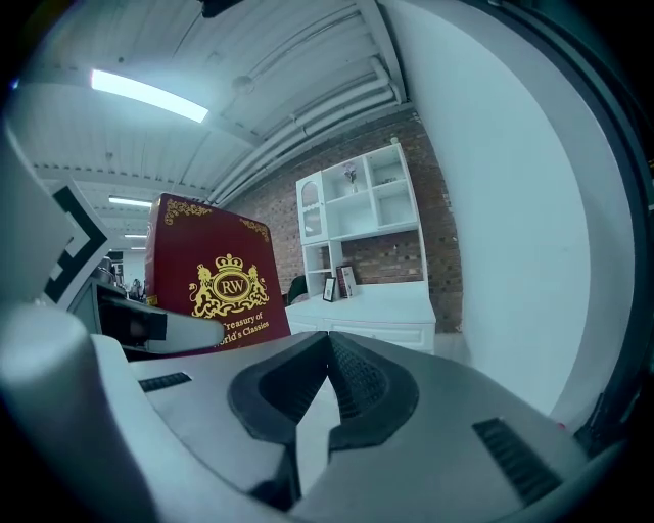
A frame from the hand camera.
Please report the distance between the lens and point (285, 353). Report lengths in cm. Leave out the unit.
7.4

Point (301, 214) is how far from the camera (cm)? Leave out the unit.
143.1

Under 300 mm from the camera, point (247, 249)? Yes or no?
yes

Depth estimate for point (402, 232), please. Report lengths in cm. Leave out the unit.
128.1

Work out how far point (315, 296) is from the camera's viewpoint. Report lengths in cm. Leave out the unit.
145.2

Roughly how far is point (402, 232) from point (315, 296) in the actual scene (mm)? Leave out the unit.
994

